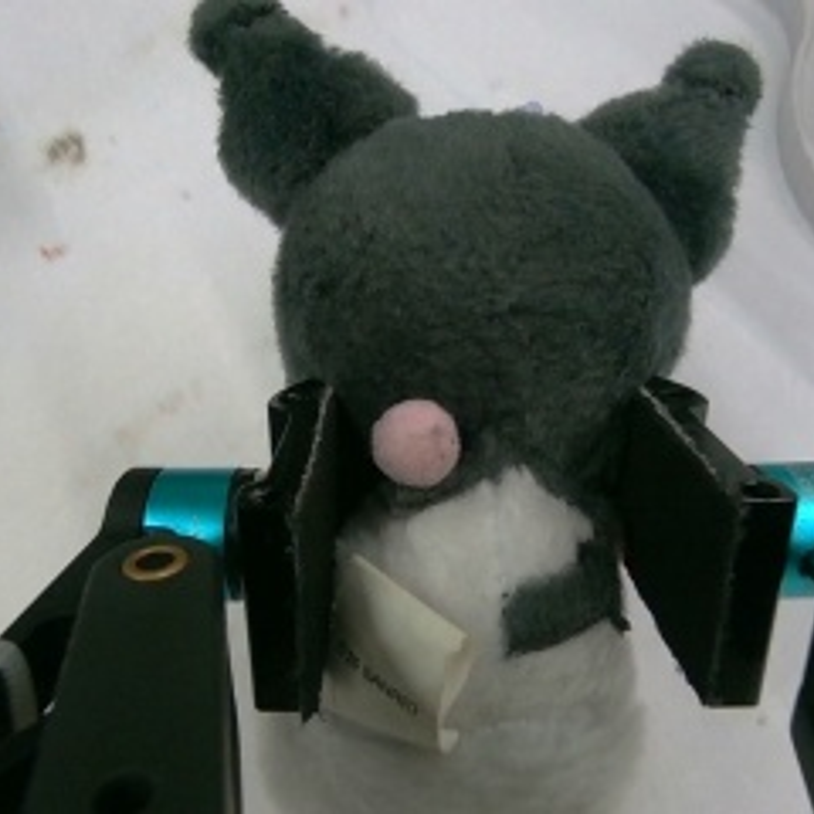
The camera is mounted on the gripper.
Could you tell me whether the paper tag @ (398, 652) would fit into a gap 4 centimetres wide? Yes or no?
Yes.

